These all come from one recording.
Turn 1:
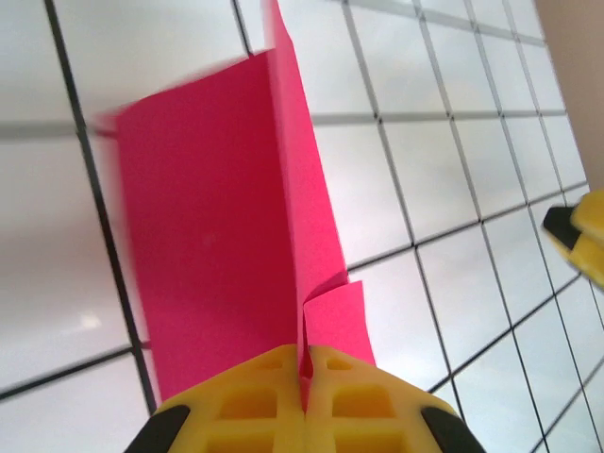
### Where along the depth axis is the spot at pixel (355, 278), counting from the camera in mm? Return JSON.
{"answer_mm": 241}

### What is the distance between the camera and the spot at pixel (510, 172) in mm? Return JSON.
{"answer_mm": 389}

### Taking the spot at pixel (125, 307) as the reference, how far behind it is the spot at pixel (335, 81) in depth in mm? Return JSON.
{"answer_mm": 101}

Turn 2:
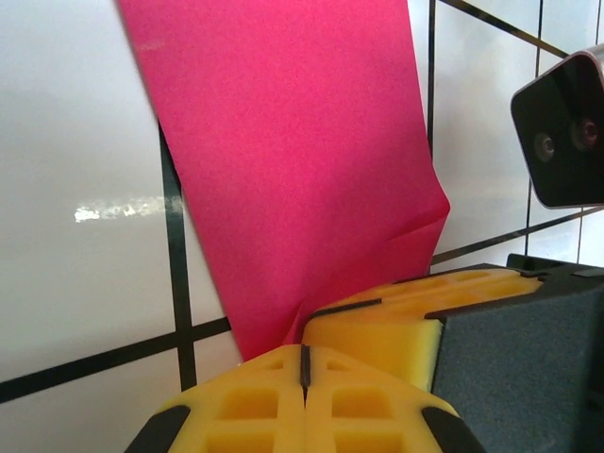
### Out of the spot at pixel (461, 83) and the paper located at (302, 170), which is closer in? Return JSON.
{"answer": "paper located at (302, 170)"}

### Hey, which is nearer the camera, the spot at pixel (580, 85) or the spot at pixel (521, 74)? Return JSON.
{"answer": "spot at pixel (580, 85)"}

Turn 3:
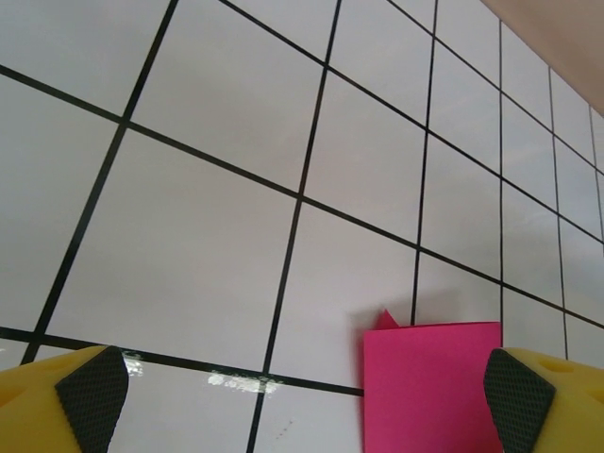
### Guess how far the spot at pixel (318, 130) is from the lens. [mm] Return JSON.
{"answer_mm": 238}

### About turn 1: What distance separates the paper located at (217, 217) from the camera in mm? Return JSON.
{"answer_mm": 177}

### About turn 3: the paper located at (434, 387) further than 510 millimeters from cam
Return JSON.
{"answer": false}

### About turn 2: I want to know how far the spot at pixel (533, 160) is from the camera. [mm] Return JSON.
{"answer_mm": 127}

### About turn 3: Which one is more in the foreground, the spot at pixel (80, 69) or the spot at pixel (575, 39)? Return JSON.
{"answer": "spot at pixel (80, 69)"}

